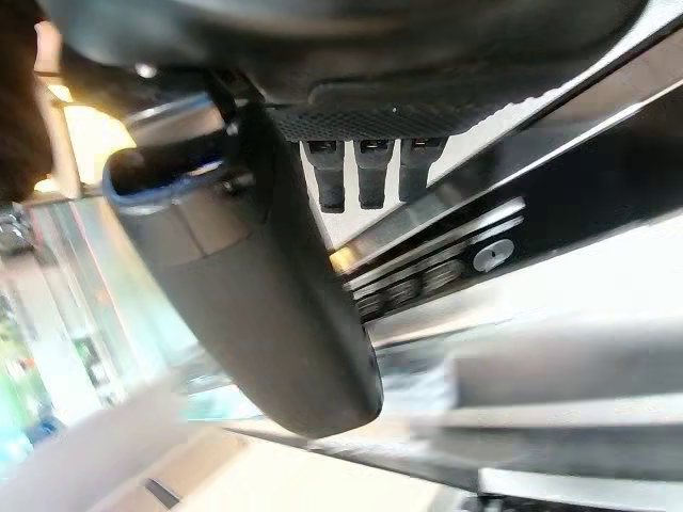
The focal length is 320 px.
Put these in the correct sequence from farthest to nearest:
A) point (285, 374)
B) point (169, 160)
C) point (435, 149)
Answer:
point (435, 149) → point (285, 374) → point (169, 160)

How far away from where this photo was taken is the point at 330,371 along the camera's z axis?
0.079 meters

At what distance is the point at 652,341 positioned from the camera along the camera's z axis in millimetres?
101

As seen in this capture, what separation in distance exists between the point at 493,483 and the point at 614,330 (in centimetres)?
10.7

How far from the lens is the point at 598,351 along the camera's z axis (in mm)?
112

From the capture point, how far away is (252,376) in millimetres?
77

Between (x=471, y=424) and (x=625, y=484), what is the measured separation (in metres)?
0.059

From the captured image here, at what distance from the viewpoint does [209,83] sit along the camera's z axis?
1.97 inches

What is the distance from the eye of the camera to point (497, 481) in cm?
16.2

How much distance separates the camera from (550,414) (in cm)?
13.2

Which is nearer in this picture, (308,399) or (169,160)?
(169,160)

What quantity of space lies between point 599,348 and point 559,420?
0.039 m

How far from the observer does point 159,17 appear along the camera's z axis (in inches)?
1.70

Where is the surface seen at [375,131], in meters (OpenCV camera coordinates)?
(0.008, -0.031, 0.074)

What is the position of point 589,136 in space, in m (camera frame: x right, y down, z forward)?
(0.076, -0.040, 0.099)

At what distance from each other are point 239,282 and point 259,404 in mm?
44

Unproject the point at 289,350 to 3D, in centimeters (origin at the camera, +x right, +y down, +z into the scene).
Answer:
(-1.2, 1.9, 7.2)

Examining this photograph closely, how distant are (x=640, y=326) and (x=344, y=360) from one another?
97mm

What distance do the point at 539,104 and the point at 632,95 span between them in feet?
0.080

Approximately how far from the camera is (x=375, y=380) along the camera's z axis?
0.323ft

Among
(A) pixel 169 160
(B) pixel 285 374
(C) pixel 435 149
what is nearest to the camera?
(A) pixel 169 160

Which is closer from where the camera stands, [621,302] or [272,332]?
[272,332]
